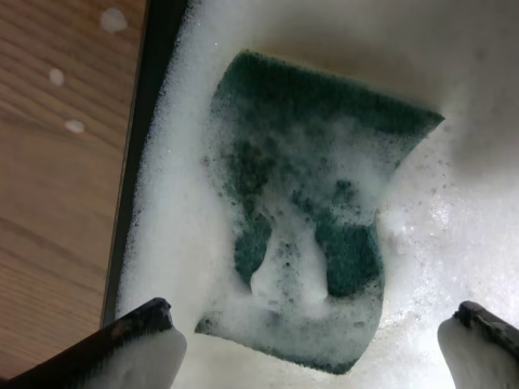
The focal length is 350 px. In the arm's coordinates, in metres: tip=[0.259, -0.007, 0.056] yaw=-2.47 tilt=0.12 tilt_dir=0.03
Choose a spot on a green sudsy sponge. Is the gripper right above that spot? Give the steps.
Green sudsy sponge: pixel (304, 205)
Where the gripper would land: (318, 252)
Gap right in the image ≈ -0.006 m
Gap up in the image ≈ 0.017 m
Image right, in the arm's axes = (cos(yaw), sin(yaw)) = (cos(-2.47), sin(-2.47)) = (-0.783, -0.622)
Image up, in the arm's axes = (-sin(yaw), cos(yaw)) = (0.622, -0.783)
Move = gap right × image right + gap up × image up = -0.006 × (-0.783, -0.622) + 0.017 × (0.622, -0.783) = (0.015, -0.010) m
Target = tip + move = (0.259, -0.007) + (0.015, -0.010) = (0.274, -0.017) m
Distance to move = √(0.015² + (-0.010)²) = 0.018 m
Lined up (within 0.02 m)? 0.018 < 0.02, so yes
